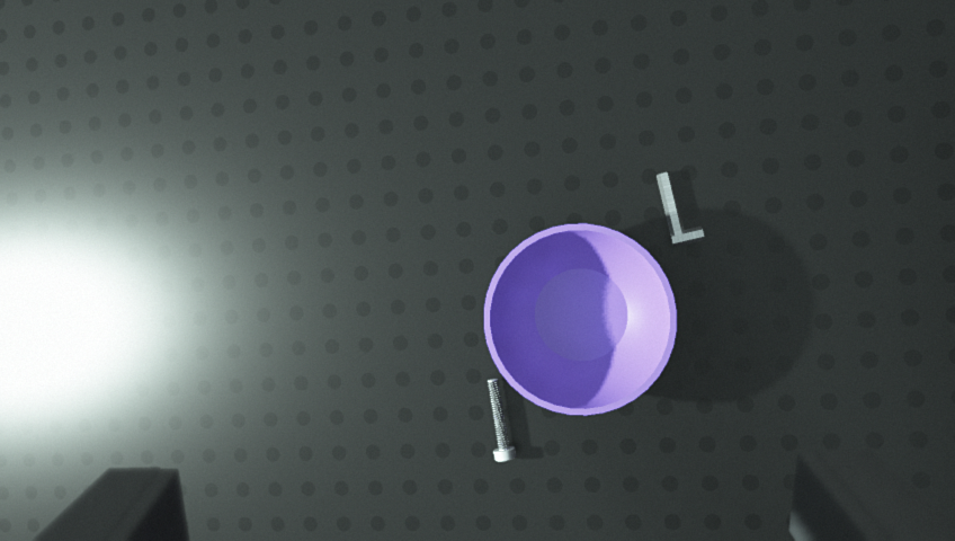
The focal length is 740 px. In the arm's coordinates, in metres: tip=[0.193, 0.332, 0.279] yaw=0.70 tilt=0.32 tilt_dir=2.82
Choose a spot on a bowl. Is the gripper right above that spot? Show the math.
Bowl: at (580, 319)
Where the gripper would land: (582, 318)
Gap right in the image ≈ -0.001 m
Gap up in the image ≈ 0.000 m
Image right, in the arm's axes = (cos(yaw), sin(yaw)) = (cos(0.70), sin(0.70)) = (0.765, 0.644)
Image up, in the arm's axes = (-sin(yaw), cos(yaw)) = (-0.644, 0.765)
Move = gap right × image right + gap up × image up = -0.001 × (0.765, 0.644) + 0.000 × (-0.644, 0.765) = (-0.001, -0.001) m
Goal = tip + move = (0.193, 0.332) + (-0.001, -0.001) = (0.192, 0.331) m
Distance to move = √((-0.001)² + (-0.001)²) = 0.001 m
Lined up (within 0.02 m)? 0.001 < 0.02, so yes
